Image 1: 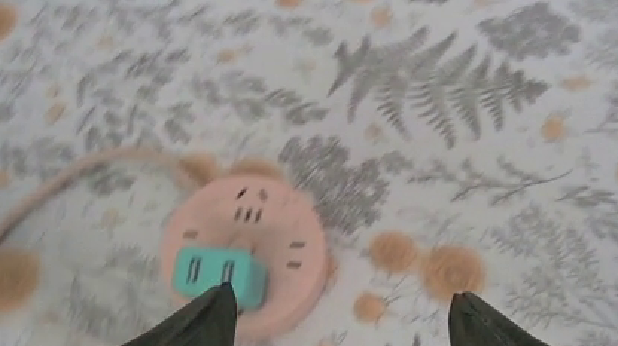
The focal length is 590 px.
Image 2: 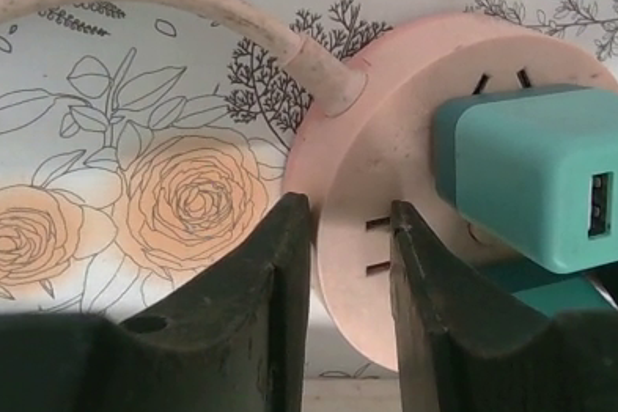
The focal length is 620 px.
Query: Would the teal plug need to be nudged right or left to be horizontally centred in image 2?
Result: Left.
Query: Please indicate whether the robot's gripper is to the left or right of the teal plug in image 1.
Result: Right.
